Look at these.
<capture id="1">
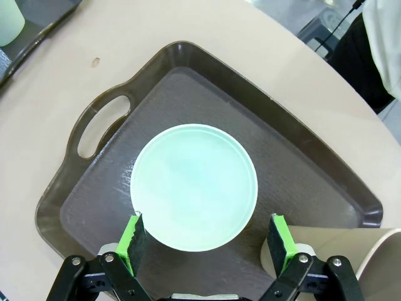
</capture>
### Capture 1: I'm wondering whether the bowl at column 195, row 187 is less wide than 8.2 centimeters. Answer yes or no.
No

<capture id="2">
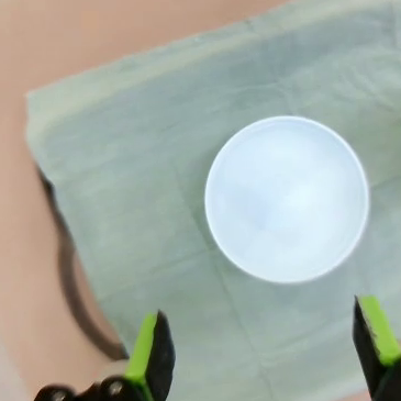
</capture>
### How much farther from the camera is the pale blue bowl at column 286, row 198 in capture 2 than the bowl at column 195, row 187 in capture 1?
8.8 centimeters

